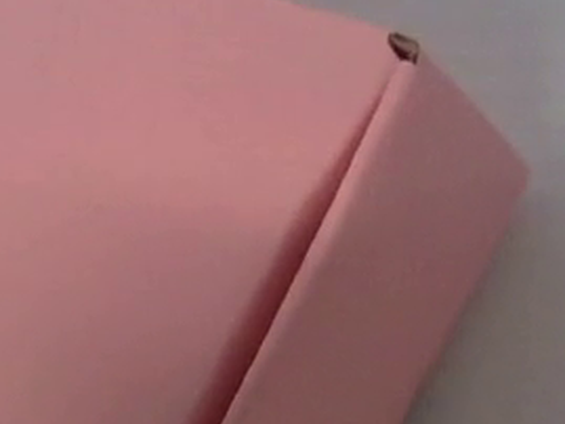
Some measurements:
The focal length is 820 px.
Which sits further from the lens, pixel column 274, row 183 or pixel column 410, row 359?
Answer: pixel column 410, row 359
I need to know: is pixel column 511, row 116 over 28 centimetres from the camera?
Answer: no
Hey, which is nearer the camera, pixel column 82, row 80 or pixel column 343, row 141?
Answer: pixel column 343, row 141
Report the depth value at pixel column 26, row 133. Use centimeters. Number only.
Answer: 12.3
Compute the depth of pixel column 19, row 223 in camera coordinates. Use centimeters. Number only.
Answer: 11.8
